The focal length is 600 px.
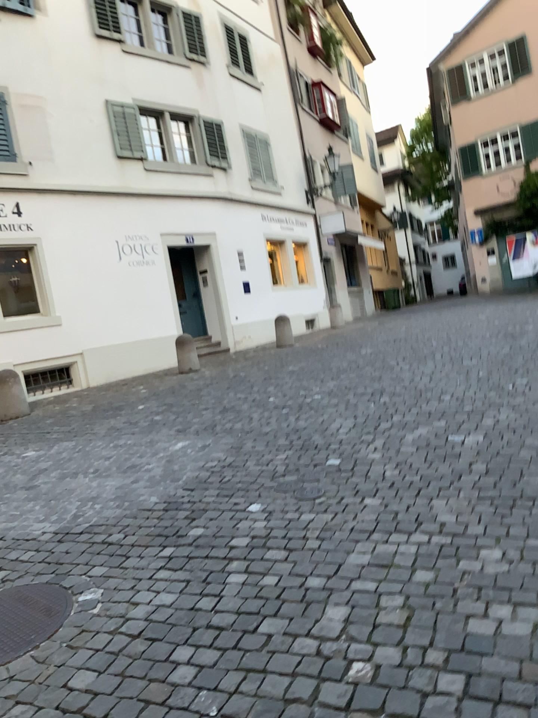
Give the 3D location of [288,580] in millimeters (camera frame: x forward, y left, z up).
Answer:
(2695, -94, -1028)

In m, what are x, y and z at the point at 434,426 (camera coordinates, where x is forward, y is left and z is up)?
(4.25, -1.18, -0.53)

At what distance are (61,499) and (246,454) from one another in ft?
4.51

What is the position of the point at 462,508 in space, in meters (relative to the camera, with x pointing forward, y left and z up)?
(3.11, -1.01, -0.81)

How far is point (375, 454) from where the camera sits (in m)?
4.00

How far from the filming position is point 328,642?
7.29 ft

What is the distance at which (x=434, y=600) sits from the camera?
7.77 feet

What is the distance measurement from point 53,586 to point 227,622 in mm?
1111

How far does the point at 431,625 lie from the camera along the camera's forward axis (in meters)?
2.21

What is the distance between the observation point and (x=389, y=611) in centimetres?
234

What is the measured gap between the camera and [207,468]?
4465 mm

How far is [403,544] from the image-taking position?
2.84 metres

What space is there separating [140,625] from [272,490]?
4.61ft

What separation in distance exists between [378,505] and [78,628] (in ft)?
5.38

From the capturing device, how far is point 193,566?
9.82 feet

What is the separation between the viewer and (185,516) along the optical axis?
3658 millimetres
